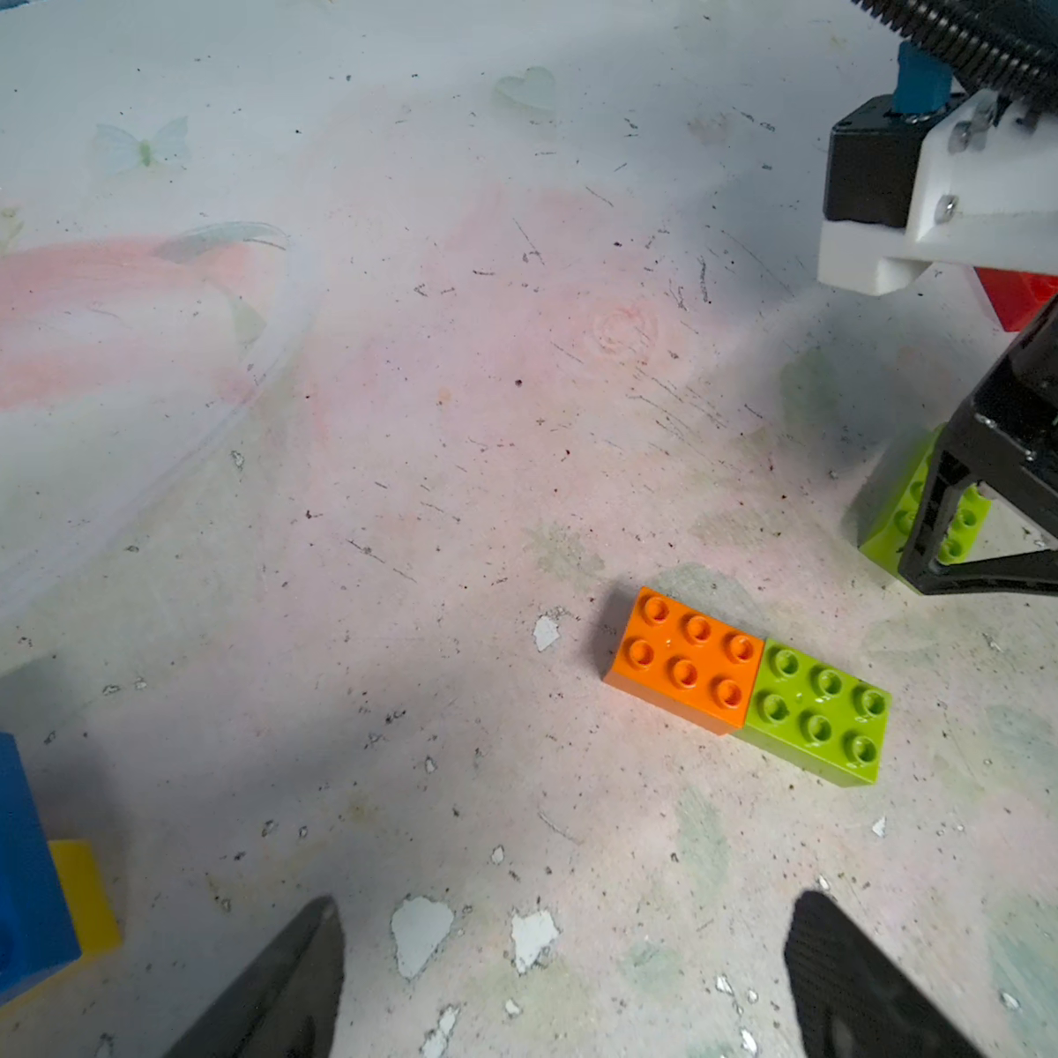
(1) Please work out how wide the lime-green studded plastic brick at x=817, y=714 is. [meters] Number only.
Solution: 0.044
